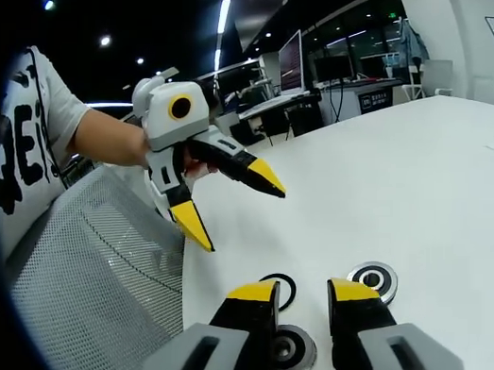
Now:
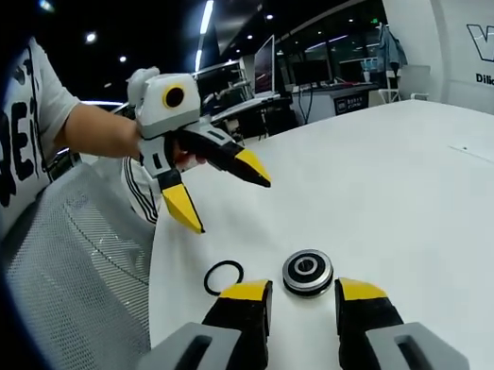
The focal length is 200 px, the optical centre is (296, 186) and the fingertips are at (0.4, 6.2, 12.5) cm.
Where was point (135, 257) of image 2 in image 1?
[159, 257]
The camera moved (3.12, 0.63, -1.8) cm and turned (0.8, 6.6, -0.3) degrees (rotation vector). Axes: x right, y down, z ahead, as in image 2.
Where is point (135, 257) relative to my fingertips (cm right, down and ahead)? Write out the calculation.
Match in image 1: (159, 257)
Lens distortion: too large to triangulate
Depth ≈ 19.9 cm
Right of the camera ≈ -22.7 cm
Down from the camera ≈ 10.0 cm
Offset = (right, down, depth) - fingertips = (-22.7, 10.0, 19.9) - (0.4, 6.2, 12.5) = (-23.1, 3.8, 7.4) cm
Is that point where the fingertips would close? no
